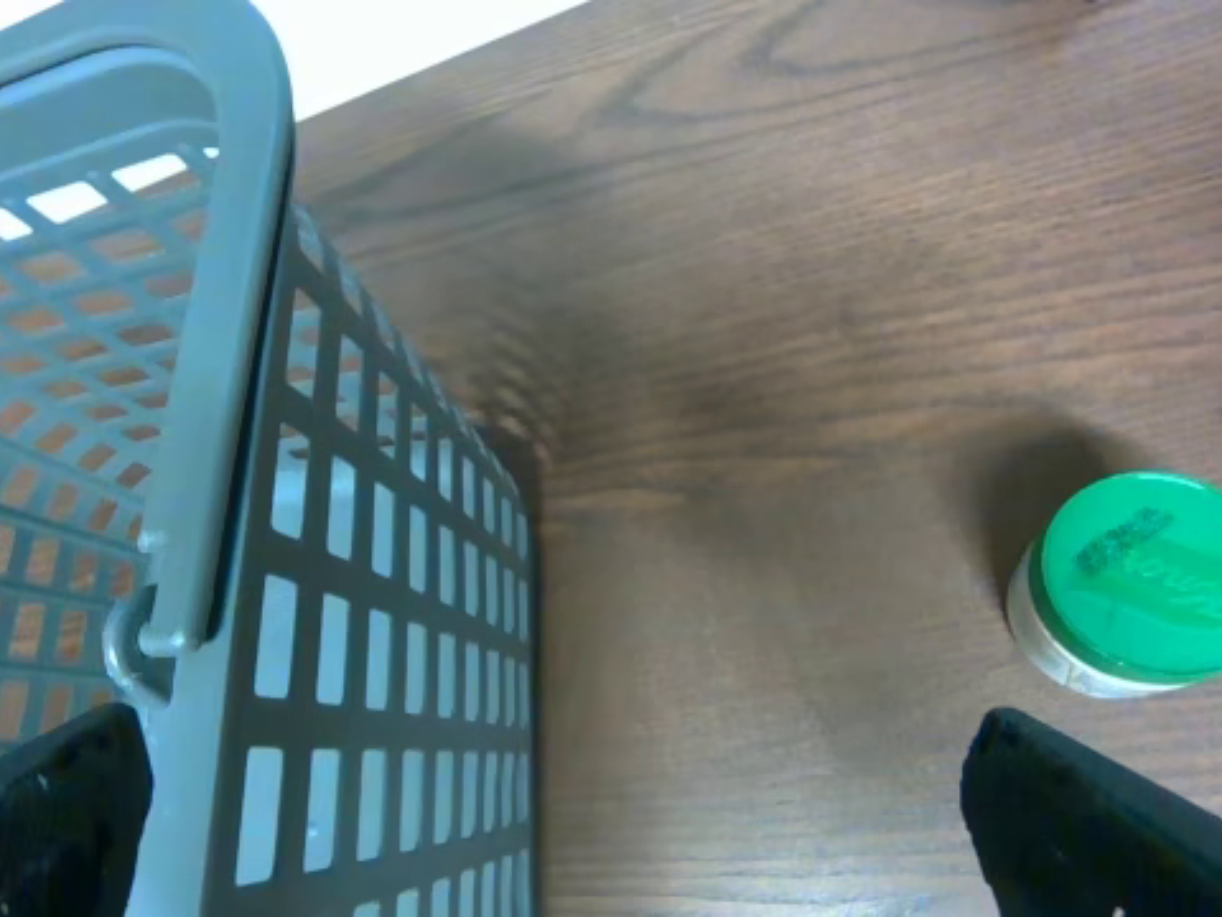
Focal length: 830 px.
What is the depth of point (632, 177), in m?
0.480
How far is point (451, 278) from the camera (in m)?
0.502
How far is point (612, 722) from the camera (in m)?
0.384
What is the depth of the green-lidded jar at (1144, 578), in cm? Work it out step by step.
Physical span ≈ 6.8 cm
Edges: (1123, 474), (1166, 688)
Apparent span = sqrt((1166 - 1123)^2 + (688 - 474)^2) = 218 px
Depth = focal length * physical span / apparent span = 830 * 6.8 / 218 = 25.9 cm
